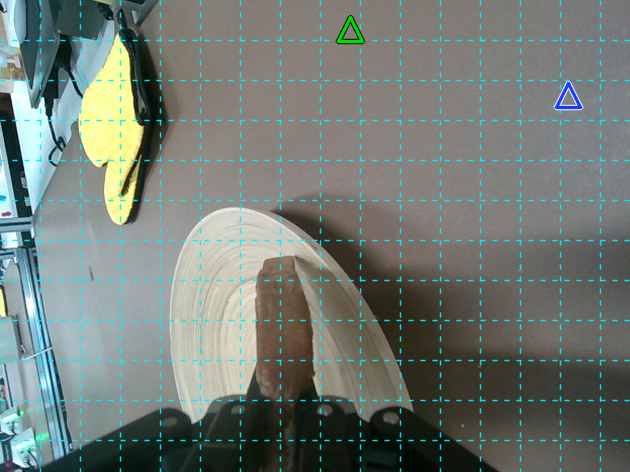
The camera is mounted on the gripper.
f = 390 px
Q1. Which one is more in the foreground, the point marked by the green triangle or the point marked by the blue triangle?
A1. point marked by the blue triangle

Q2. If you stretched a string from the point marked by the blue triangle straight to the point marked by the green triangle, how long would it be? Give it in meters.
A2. 0.139

